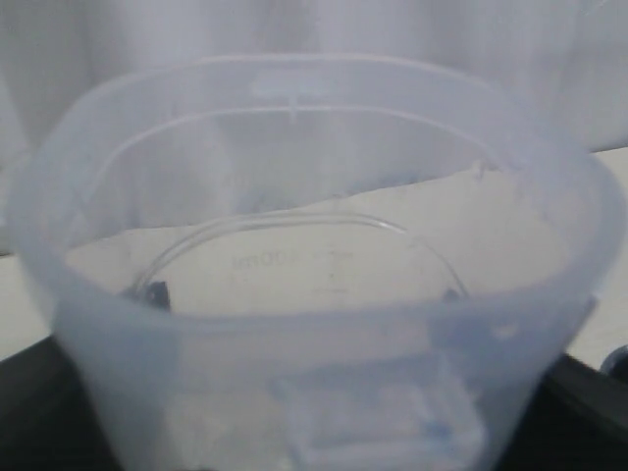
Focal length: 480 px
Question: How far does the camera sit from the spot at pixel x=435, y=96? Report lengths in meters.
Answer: Around 0.465 m

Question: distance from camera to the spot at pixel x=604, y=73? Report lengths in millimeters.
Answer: Around 510 mm

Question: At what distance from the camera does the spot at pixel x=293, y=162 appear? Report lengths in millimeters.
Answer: Around 450 mm

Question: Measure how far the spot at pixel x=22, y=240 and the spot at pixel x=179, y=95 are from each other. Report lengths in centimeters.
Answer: Around 16.8 cm

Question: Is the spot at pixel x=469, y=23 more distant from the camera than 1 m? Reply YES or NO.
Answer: NO

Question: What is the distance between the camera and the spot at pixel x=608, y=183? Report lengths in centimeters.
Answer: Around 47.3 cm

